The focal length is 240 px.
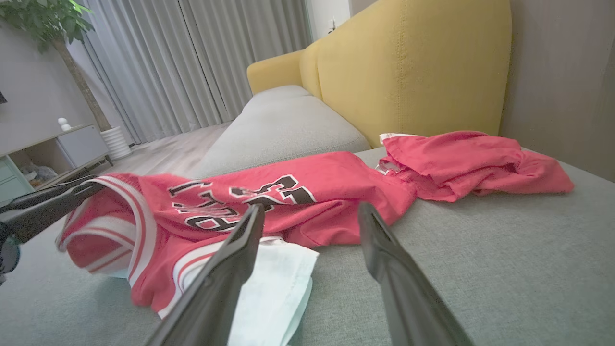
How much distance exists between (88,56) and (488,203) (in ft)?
15.20

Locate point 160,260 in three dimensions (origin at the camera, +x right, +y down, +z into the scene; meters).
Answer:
(-0.144, 0.067, 0.228)

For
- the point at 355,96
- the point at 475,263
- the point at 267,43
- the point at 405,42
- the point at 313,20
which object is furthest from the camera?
the point at 267,43

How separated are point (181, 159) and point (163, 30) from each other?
2.14 metres

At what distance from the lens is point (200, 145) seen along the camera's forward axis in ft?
8.64

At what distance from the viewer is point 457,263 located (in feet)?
0.67

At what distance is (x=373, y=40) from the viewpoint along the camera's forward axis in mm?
608

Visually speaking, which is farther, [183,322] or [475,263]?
[475,263]

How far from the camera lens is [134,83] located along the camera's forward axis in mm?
3313

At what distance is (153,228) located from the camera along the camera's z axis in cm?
24.0

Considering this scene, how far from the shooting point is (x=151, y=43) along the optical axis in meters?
3.13

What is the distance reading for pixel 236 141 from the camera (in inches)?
32.44

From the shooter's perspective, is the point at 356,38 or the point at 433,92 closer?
the point at 433,92

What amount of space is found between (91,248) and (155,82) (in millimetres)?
4019

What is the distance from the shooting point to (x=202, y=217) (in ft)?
0.76

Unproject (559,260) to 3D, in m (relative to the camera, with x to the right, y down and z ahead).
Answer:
(0.211, 0.057, 0.187)

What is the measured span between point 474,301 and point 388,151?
0.744ft

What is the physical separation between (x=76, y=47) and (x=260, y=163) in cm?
401.6

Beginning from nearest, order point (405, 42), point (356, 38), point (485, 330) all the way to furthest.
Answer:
point (485, 330)
point (405, 42)
point (356, 38)

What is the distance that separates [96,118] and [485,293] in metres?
3.93

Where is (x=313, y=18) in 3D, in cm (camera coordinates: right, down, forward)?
(7.7, -209.1, 280.2)

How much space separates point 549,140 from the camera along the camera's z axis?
521 mm
